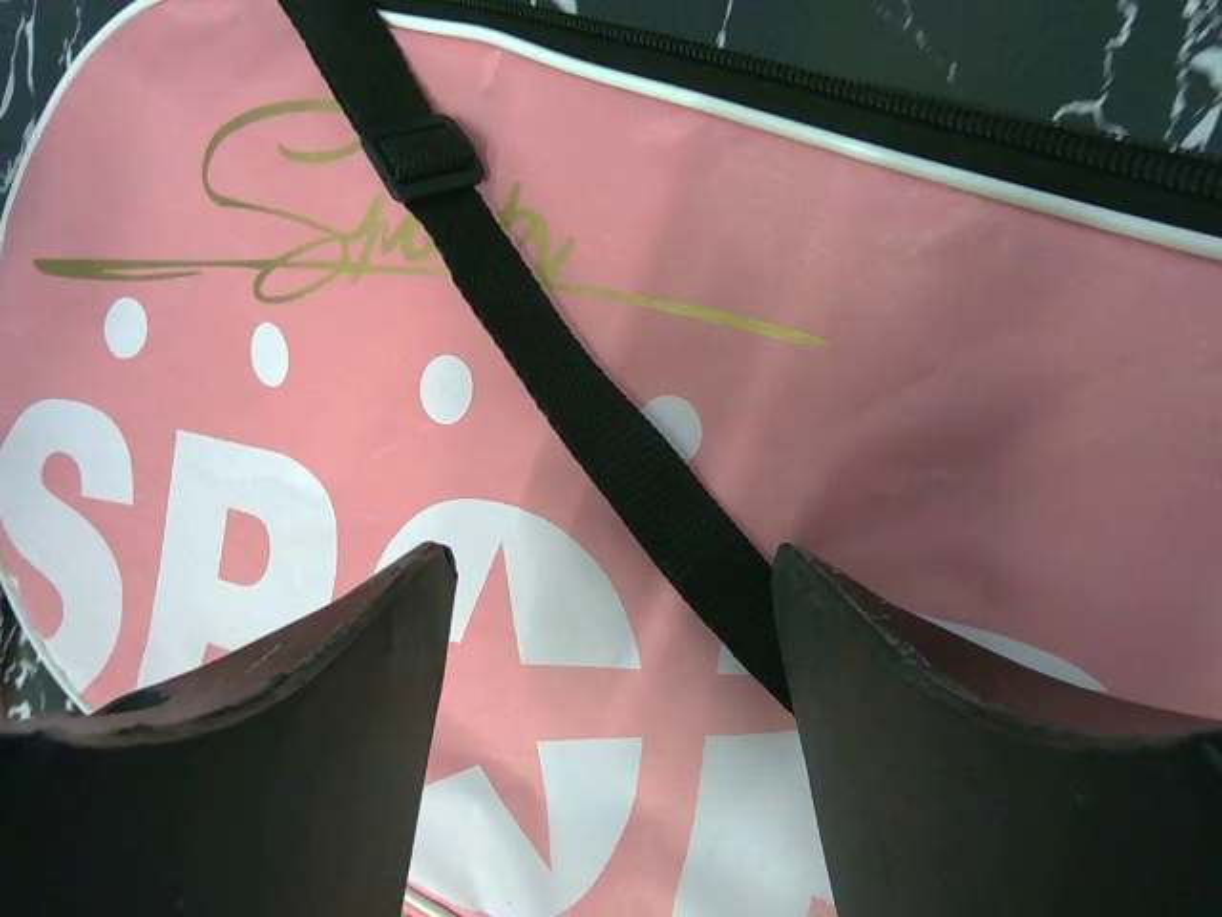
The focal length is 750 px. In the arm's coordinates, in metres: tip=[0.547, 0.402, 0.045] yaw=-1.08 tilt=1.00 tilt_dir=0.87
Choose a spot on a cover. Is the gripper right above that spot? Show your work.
Cover: pixel (917, 383)
Where the gripper would land: (645, 557)
Error right in the image ≈ 0.055 m
Error up in the image ≈ 0.034 m
Image right, in the arm's axes = (cos(yaw), sin(yaw)) = (cos(-1.08), sin(-1.08)) = (0.471, -0.882)
Image up, in the arm's axes = (-sin(yaw), cos(yaw)) = (0.882, 0.471)
Move = error right × image right + error up × image up = 0.055 × (0.471, -0.882) + 0.034 × (0.882, 0.471) = (0.056, -0.032) m
New position = tip + move = (0.547, 0.402) + (0.056, -0.032) = (0.603, 0.370) m
Length of the move = √(0.056² + (-0.032)²) = 0.064 m
Lined up (within 0.02 m)? 0.064 ≥ 0.02, so no
